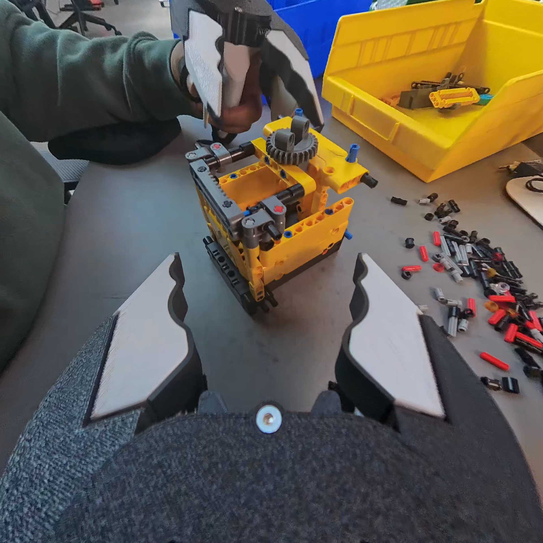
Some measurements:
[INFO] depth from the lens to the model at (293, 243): 5.6 inches
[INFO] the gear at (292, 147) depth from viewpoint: 4.9 inches
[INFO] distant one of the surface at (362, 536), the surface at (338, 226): the surface at (338, 226)
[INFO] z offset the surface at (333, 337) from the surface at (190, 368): 4.1 inches
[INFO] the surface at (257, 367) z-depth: 6.4 inches
